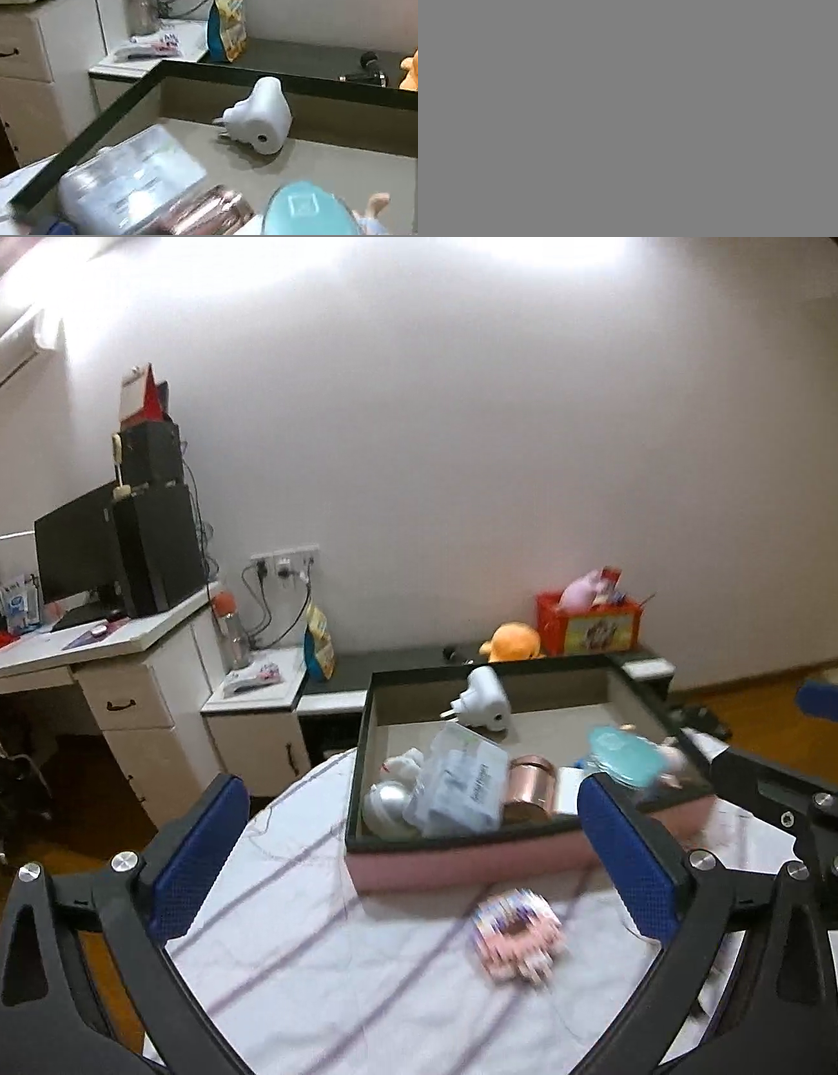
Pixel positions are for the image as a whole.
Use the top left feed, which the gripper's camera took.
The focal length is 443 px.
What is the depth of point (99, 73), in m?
1.190
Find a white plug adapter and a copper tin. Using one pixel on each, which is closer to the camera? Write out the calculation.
White plug adapter: pixel (262, 116), depth ~ 36.9 cm
Copper tin: pixel (209, 216), depth ~ 27.1 cm
Depths: 27.1 < 36.9
Closer: copper tin
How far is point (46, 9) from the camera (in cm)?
101.0
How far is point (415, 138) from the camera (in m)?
0.378
